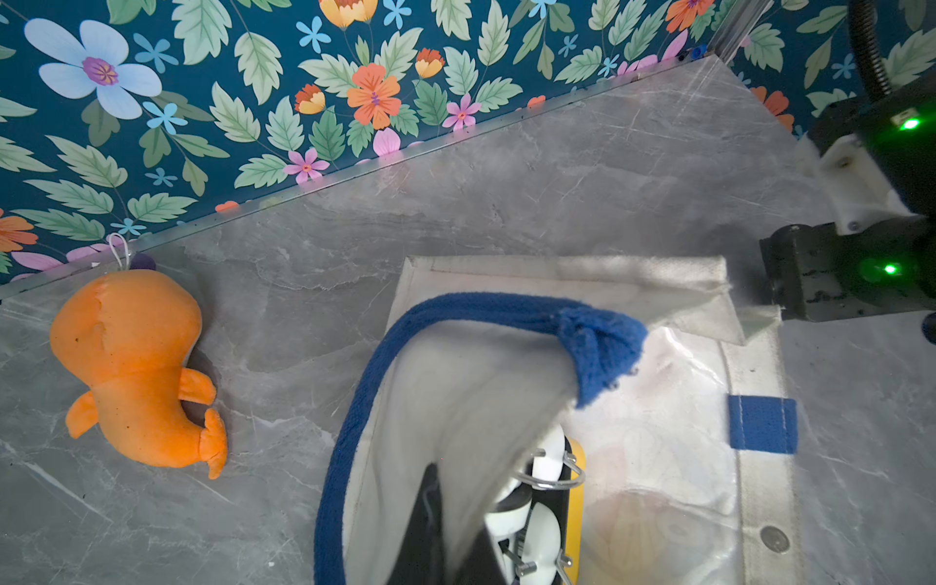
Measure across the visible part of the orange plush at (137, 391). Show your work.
Physical size: about 18.7 cm
Endpoints: (113, 273), (153, 465)
Size in pixels = sqrt((153 - 113)^2 + (465 - 273)^2) = 196 px
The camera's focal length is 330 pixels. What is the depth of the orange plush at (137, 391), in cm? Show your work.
Distance from the camera = focal length * physical size / size in pixels = 330 * 18.7 / 196 = 31.5 cm
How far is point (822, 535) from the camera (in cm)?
30.5
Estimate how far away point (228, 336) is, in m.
0.40
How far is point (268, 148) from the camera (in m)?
0.44
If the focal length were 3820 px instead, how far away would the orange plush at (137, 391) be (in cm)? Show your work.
Distance from the camera = focal length * physical size / size in pixels = 3820 * 18.7 / 196 = 364.5 cm
